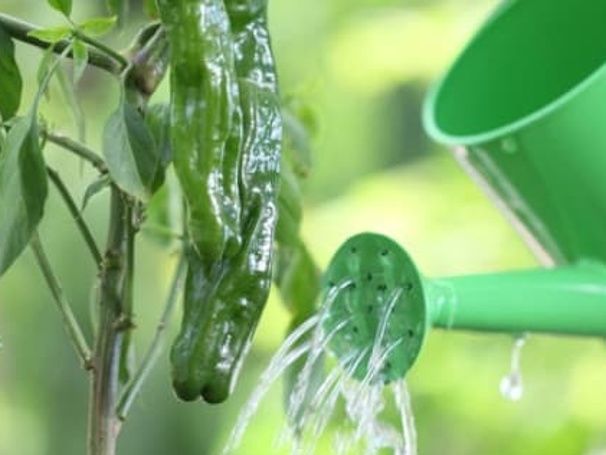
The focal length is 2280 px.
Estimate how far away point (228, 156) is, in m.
0.750
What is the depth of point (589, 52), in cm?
97.8
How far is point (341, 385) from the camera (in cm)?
83.7
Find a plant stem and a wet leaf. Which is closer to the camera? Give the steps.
Plant stem: at (111, 398), depth ≈ 82.3 cm
Wet leaf: at (19, 192), depth ≈ 74.6 cm
Compare the depths: 74.6 < 82.3
Answer: wet leaf
